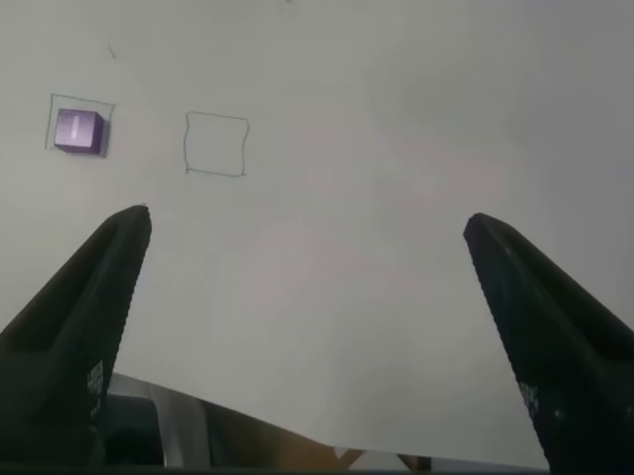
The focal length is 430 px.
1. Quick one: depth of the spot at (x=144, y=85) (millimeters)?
The range from the camera to the spot at (x=144, y=85) is 334 millimeters.
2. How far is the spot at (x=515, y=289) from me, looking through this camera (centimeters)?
The depth of the spot at (x=515, y=289) is 10.0 centimeters.
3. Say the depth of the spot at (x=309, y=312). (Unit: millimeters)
In camera coordinates, the spot at (x=309, y=312) has a depth of 334 millimeters.
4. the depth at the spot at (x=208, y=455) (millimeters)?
Measured from the camera, the spot at (x=208, y=455) is 775 millimeters away.
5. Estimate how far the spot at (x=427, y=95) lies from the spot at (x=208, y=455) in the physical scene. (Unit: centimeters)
From the spot at (x=208, y=455) to the spot at (x=427, y=95) it is 72.9 centimeters.
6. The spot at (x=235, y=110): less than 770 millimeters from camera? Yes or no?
yes
